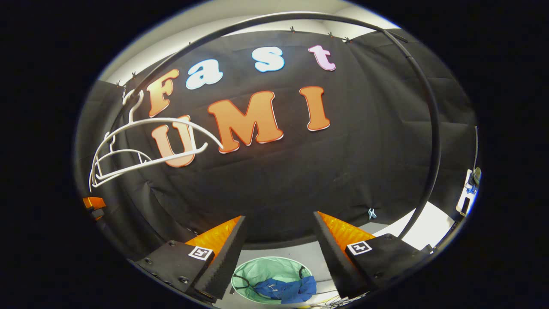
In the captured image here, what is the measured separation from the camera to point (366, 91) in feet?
2.789

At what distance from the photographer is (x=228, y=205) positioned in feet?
2.777

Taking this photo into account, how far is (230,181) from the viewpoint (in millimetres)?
812

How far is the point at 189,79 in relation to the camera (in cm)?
60.5

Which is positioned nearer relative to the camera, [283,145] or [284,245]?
[283,145]

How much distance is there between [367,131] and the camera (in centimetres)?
92.4

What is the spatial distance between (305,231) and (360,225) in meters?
0.655

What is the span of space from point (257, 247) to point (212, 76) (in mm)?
1629

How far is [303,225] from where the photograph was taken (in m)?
1.020

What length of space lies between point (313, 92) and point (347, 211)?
1.169 m

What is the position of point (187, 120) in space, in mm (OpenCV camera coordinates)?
(-515, -250, 666)

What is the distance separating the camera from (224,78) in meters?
0.673

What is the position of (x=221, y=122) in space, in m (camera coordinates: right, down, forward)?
(-0.306, -0.229, 0.715)

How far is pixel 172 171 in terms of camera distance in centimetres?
69.8

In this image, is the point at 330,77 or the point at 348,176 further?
the point at 348,176

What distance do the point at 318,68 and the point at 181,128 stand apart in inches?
39.87

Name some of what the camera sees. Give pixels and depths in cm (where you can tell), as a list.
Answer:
- curved rail (433, 128)
- light grey floor (300, 253): 98.8 cm
- hamper (268, 271)
- blue clothes (287, 289)
